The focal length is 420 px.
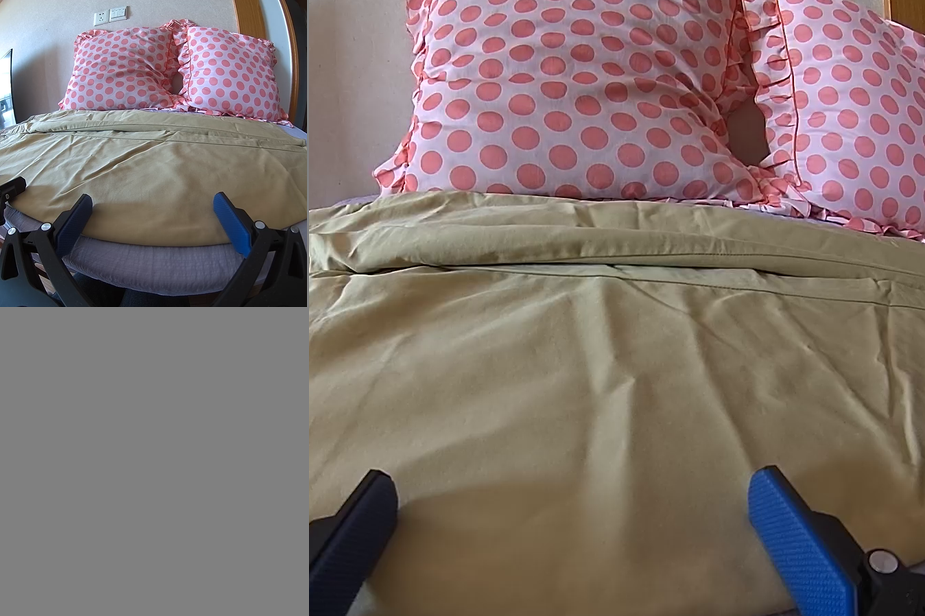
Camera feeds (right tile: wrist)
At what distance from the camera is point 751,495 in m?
0.10

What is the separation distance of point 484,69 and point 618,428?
0.45m

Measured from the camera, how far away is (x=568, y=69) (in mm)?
425

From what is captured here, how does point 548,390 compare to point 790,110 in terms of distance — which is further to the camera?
point 790,110

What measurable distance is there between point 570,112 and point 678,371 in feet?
1.16

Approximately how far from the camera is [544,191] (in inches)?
16.27

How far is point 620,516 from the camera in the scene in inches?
3.92

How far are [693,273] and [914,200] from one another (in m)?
0.40

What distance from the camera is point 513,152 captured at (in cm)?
40.0

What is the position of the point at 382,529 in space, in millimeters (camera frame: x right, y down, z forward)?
(-58, 54, 82)

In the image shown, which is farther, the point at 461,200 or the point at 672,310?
the point at 461,200

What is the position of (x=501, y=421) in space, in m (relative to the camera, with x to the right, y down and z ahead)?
(-0.037, 0.037, 0.131)

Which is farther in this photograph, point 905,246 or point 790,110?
point 790,110

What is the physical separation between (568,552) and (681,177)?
0.41 metres

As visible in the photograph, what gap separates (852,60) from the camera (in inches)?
16.37

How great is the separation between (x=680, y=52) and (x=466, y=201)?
1.075 ft

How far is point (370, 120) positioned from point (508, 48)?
0.28 metres

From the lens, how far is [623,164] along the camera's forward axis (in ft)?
1.38

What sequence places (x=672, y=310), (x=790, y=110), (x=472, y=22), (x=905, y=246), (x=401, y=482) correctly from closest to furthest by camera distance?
(x=401, y=482) → (x=672, y=310) → (x=905, y=246) → (x=472, y=22) → (x=790, y=110)

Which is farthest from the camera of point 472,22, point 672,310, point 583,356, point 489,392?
point 472,22

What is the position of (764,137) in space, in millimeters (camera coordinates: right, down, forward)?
(217, -251, 558)

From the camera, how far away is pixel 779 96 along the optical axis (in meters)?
0.49

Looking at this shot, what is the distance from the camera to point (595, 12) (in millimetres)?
421
